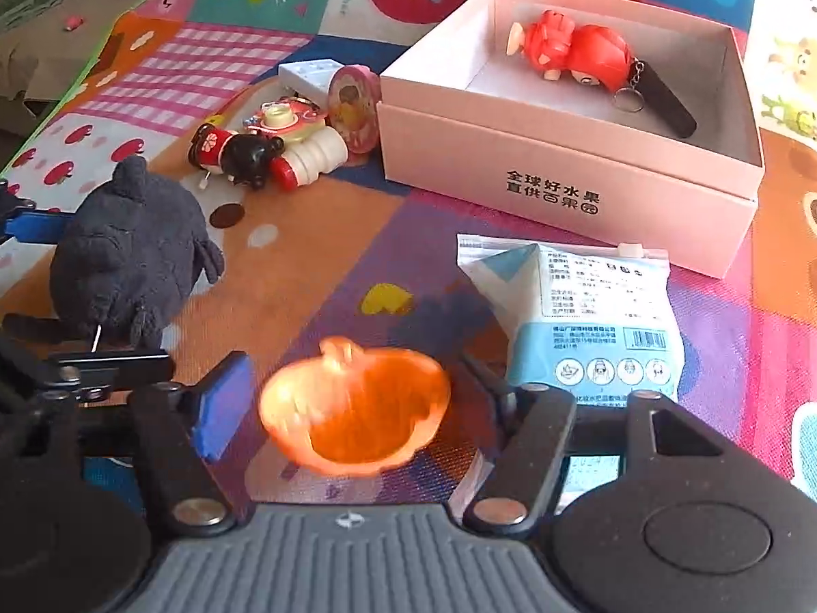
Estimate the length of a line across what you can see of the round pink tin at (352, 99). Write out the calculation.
Physical size: about 6.3 cm
Edges: (351, 163), (353, 65)
Apparent size = sqrt((353 - 351)^2 + (163 - 65)^2) = 98 px
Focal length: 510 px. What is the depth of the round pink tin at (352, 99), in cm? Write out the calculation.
Distance = focal length * physical size / apparent size = 510 * 6.3 / 98 = 32.8 cm
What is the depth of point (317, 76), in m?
0.362
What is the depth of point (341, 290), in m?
0.247
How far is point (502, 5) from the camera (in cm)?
36.8
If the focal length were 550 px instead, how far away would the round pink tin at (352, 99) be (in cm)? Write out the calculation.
Distance = focal length * physical size / apparent size = 550 * 6.3 / 98 = 35.4 cm
